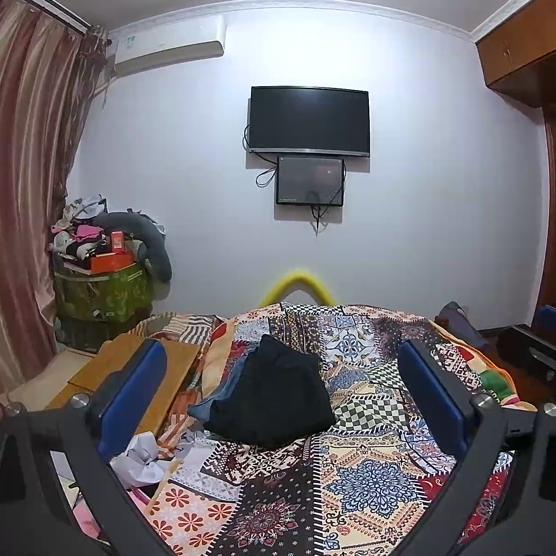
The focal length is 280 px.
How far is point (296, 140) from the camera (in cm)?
153.6
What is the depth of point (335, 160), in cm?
154.4
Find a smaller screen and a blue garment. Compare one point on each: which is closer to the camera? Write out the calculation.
Smaller screen: at (310, 181), depth ≈ 157.5 cm
Blue garment: at (204, 408), depth ≈ 55.0 cm
Compare the depths: 55.0 < 157.5
Closer to the camera: blue garment
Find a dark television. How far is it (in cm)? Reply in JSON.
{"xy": [309, 121], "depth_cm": 150.8}
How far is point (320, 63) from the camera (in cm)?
147.5
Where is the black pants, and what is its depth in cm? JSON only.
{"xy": [276, 401], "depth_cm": 59.6}
